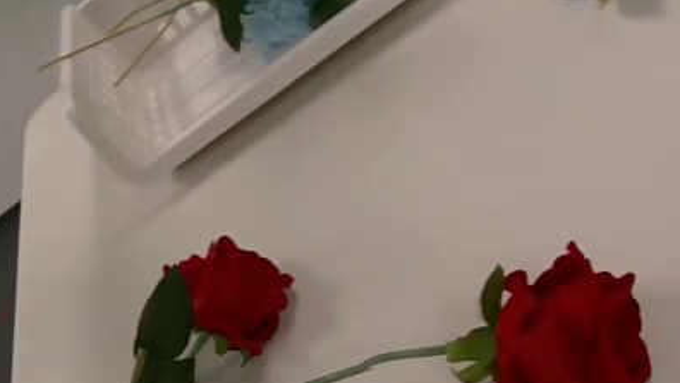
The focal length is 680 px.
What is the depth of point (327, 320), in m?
0.445
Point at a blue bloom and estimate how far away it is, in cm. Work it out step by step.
Location: (277, 7)
Opposite edges: (246, 3), (309, 13)
Span in the image = √((309 − 246)² + (13 − 3)²) = 64 px
True span ≈ 6.0 cm
Distance from the camera = focal length × true span ÷ span in the image = 680 × 6.0 ÷ 64 = 63.8 cm
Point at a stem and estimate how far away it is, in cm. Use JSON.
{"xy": [421, 351], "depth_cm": 35.7}
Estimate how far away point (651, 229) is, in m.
0.350
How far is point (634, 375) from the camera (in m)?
0.272
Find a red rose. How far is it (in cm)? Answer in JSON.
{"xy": [572, 344], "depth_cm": 27.8}
